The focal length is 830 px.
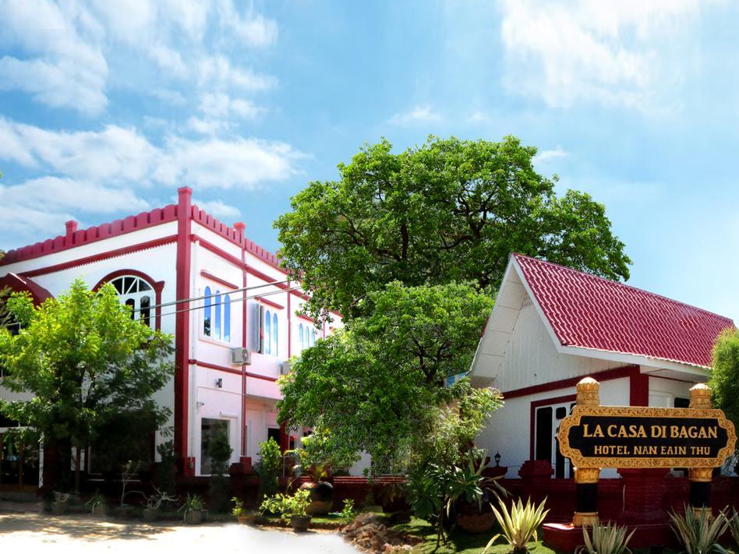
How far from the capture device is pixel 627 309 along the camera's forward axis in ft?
54.5

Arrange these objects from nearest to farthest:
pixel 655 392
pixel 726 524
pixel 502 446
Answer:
pixel 726 524 → pixel 655 392 → pixel 502 446

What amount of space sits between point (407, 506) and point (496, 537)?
18.2 feet

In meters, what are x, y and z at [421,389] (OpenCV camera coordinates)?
(0.96, 2.10, 15.36)

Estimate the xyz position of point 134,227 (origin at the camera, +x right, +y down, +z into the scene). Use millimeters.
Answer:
(-7020, -1492, 24489)

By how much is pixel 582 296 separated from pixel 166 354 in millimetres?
11676

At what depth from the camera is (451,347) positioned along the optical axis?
56.9ft

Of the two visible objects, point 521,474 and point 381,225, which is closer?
point 521,474

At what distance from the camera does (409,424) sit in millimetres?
14811

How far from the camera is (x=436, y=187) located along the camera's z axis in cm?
2297

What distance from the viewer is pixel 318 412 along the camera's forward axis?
52.7 ft

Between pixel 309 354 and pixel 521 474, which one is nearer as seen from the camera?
pixel 521 474

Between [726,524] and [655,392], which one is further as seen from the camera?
[655,392]

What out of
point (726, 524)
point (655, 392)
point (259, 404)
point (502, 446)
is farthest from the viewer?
point (259, 404)

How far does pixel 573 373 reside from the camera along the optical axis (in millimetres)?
15279

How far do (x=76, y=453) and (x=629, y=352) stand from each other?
14.3m

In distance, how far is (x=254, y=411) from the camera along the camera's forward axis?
2717cm

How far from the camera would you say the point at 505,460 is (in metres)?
17.4

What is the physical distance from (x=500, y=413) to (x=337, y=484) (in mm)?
4736

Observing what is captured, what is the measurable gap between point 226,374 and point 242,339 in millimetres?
1459

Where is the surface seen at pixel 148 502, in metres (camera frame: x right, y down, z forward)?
(-5.71, 5.83, 21.06)

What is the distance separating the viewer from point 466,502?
43.6ft

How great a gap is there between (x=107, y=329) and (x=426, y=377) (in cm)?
834
